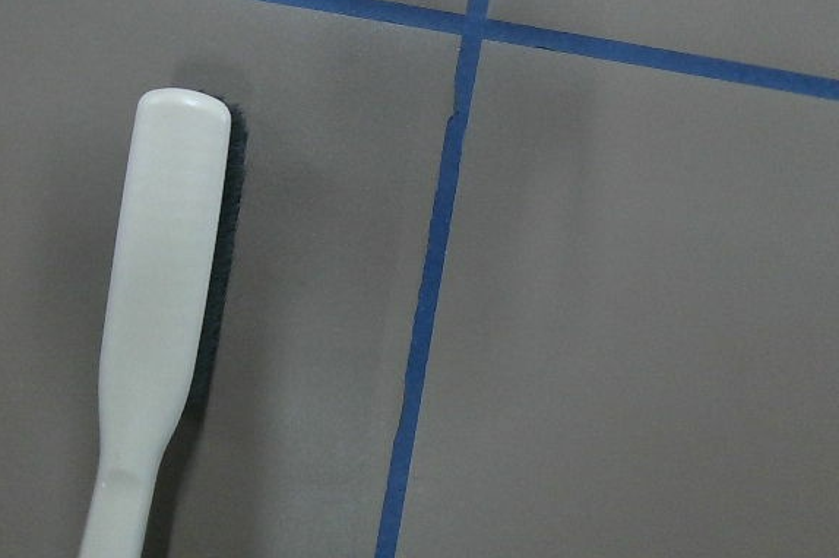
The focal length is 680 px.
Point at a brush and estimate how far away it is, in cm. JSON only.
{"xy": [177, 218], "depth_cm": 29.6}
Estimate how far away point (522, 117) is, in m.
0.332
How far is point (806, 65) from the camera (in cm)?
33.4
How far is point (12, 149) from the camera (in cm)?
32.9
